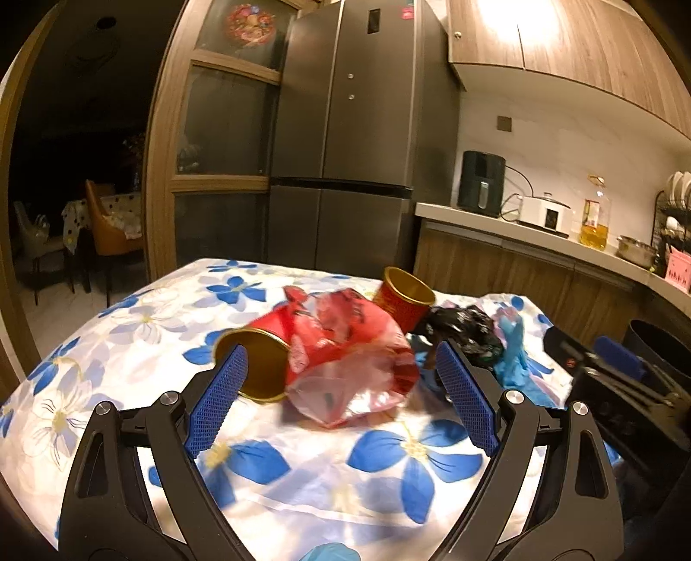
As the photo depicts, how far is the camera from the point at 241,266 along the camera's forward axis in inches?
20.01

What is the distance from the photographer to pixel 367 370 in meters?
0.18

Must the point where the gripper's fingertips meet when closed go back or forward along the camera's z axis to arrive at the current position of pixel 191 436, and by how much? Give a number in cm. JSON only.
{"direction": "back", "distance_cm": 7.3}

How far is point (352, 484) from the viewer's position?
0.431 feet

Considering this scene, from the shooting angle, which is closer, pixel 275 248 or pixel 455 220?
pixel 455 220

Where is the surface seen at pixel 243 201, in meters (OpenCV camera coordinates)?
(-0.502, -0.374, 1.237)

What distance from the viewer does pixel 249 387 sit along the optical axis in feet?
0.64

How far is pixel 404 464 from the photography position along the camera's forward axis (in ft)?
0.49

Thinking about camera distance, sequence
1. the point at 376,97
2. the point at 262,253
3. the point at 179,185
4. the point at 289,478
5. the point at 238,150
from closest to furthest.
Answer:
1. the point at 289,478
2. the point at 376,97
3. the point at 179,185
4. the point at 238,150
5. the point at 262,253

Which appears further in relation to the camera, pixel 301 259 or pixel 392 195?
pixel 301 259

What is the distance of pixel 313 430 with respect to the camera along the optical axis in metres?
0.17

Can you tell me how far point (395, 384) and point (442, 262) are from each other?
2.747 ft

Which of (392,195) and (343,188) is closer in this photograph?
(392,195)

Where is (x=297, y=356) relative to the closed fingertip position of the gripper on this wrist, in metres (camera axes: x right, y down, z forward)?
(-0.028, 0.017, 0.029)

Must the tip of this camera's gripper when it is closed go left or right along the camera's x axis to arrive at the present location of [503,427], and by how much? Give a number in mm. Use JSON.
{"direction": "right", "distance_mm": 49}

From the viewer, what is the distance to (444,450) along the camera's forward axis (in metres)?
0.16

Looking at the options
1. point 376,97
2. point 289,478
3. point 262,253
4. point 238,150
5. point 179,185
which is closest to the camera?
point 289,478

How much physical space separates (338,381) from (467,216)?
0.85m

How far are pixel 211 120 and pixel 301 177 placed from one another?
525mm

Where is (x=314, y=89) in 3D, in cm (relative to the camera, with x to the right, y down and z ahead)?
(-12.6, -81.7, 94.6)

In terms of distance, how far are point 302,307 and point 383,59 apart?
1017mm

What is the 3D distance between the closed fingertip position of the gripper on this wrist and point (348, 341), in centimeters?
3.6

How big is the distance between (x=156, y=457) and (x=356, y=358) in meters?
0.14

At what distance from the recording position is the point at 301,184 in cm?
111.0

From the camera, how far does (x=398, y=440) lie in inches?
6.73

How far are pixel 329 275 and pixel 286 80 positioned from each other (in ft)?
3.67

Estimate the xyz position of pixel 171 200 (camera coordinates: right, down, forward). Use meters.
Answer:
(-0.707, -0.308, 0.891)
